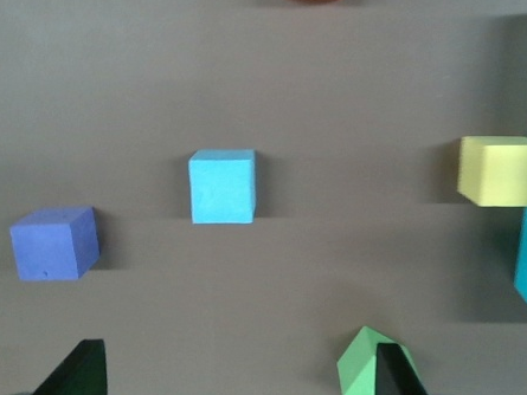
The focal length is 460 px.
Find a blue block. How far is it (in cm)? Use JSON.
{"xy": [55, 243], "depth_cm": 45.5}
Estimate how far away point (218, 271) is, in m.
0.522
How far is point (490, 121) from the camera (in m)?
0.475
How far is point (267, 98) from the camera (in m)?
0.474
